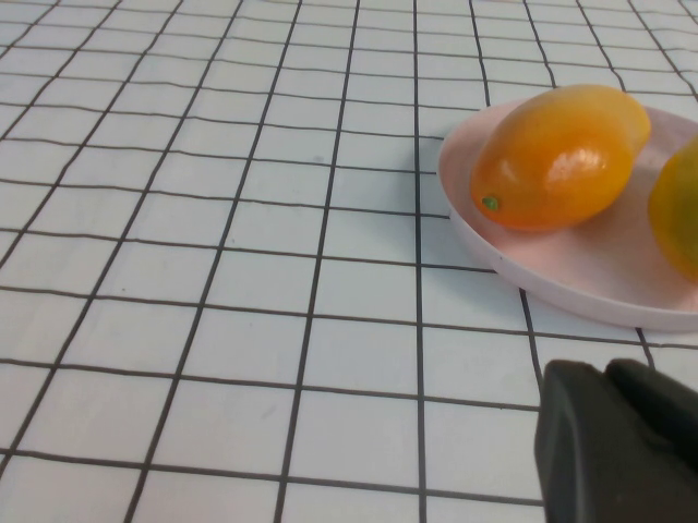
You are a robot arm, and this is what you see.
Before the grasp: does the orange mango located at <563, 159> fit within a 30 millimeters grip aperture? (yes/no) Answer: no
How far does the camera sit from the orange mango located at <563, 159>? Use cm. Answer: Roughly 29.4 centimeters.
